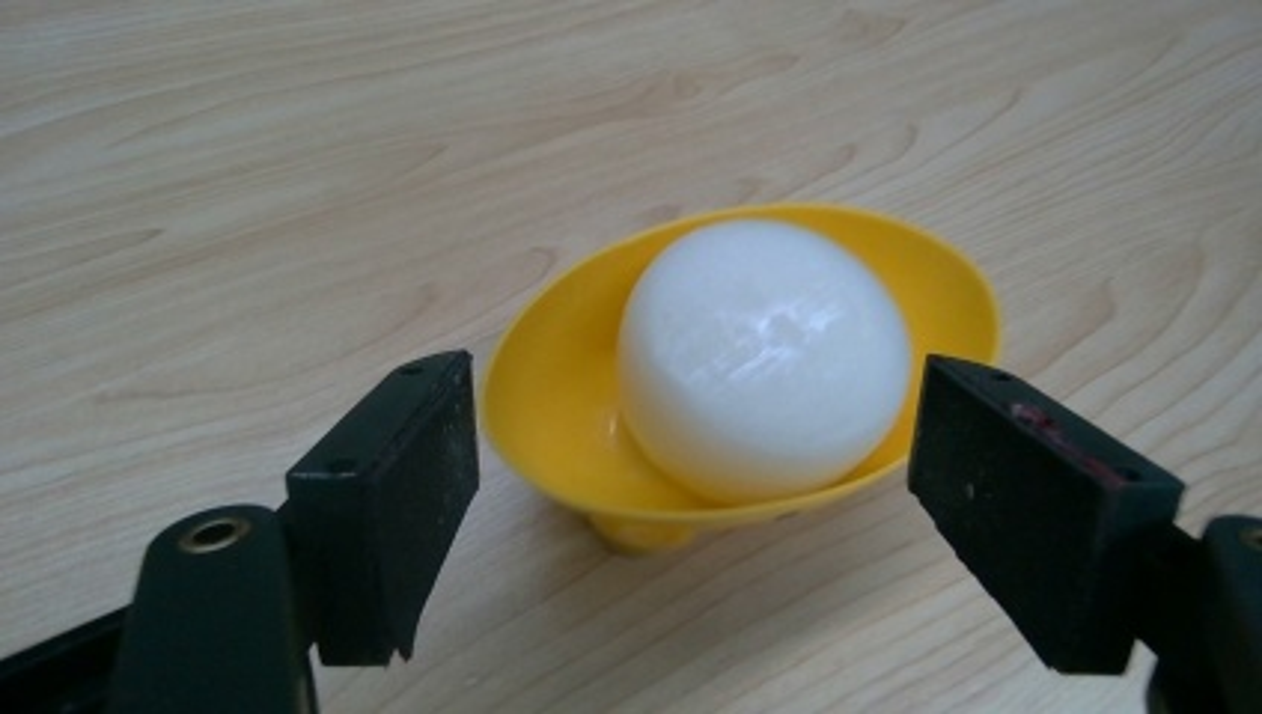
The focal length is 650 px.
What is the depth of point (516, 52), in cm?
27.5
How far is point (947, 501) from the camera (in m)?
0.09
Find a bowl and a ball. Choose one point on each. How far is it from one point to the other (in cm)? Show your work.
Bowl: pixel (552, 403), depth ≈ 15.5 cm
Ball: pixel (763, 358), depth ≈ 13.4 cm
Difference in the image plane ≈ 4.8 cm
Depth difference = 15.5 − 13.4 = 2.1 cm
Distance = √(difference in the image plane² + depth difference²) = √(4.8² + 2.1²) = 5.2 cm
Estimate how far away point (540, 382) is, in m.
0.15
